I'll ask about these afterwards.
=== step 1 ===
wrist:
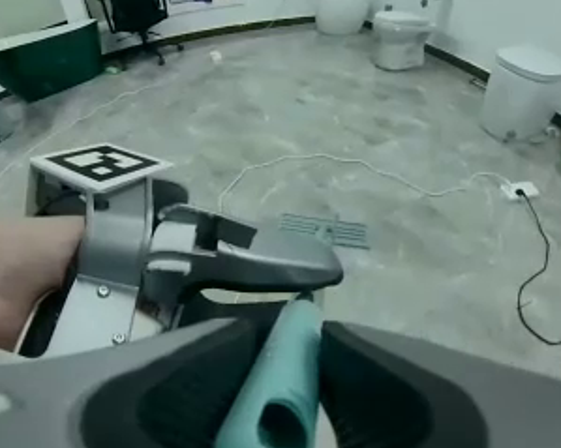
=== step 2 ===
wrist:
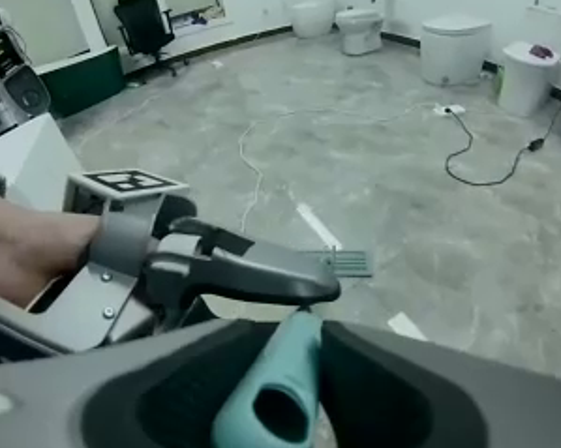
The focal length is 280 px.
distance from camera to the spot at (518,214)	1.0 m.
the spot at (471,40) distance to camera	1.6 m.
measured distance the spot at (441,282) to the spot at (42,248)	1.1 m.
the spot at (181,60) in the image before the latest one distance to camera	2.3 m.
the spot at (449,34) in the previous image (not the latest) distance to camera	2.0 m.
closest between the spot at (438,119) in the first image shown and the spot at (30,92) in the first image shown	The spot at (438,119) in the first image shown.
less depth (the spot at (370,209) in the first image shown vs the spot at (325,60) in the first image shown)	The spot at (370,209) in the first image shown.
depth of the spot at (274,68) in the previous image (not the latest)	2.1 m.
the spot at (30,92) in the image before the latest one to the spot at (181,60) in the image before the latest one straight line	1.5 m.
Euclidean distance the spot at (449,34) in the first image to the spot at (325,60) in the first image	1.3 m.
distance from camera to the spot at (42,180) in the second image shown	0.9 m.
